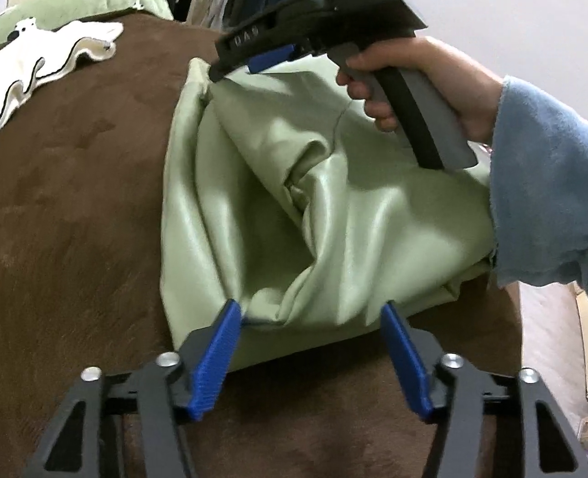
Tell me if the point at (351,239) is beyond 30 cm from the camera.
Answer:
No.
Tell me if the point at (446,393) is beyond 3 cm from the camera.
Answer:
Yes.
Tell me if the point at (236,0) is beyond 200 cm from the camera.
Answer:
No.
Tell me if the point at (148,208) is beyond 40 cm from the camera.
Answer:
No.
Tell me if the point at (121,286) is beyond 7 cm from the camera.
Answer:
Yes.
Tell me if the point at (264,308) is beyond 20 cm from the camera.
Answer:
No.
